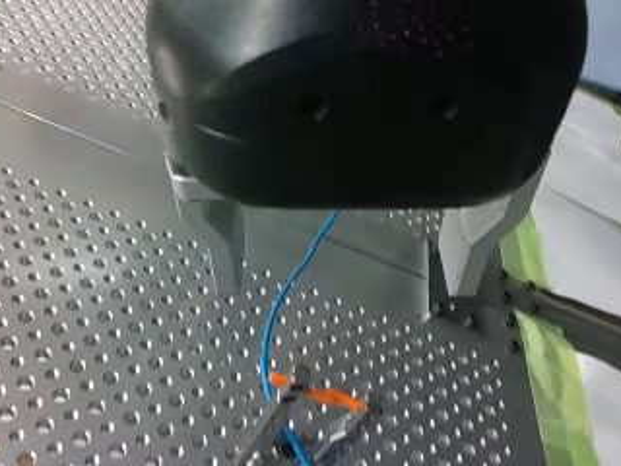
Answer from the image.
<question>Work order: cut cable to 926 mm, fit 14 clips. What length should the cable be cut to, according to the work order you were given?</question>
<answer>The cable should be cut to 926 mm.</answer>
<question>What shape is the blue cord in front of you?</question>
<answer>Long, thin and curved</answer>
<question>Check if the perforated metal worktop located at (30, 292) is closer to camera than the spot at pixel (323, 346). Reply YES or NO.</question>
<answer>YES</answer>
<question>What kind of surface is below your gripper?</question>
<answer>It is a grey metal surface.</answer>
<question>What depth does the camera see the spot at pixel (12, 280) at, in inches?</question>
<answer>14.3</answer>
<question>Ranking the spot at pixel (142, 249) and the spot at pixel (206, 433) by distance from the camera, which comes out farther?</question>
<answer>spot at pixel (142, 249)</answer>
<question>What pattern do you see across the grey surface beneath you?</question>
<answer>It is covered with rows of small round holes.</answer>
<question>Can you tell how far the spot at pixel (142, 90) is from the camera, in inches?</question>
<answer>22.1</answer>
